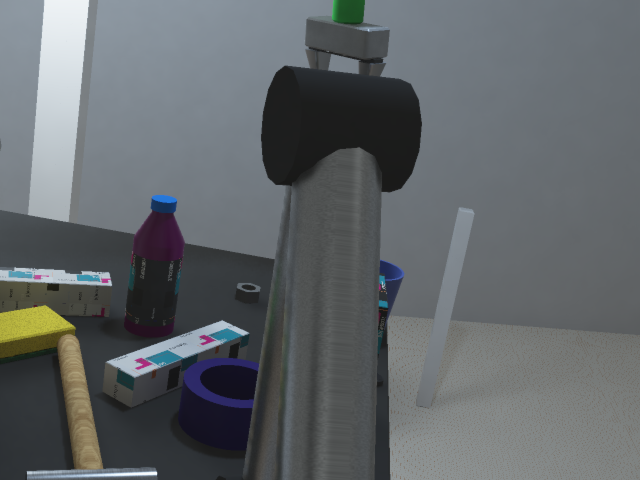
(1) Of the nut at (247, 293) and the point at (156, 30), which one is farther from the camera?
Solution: point at (156, 30)
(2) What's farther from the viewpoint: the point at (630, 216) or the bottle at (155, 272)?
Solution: point at (630, 216)
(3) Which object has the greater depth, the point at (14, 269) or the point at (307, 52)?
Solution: point at (307, 52)
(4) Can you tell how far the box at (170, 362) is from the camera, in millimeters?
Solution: 1030
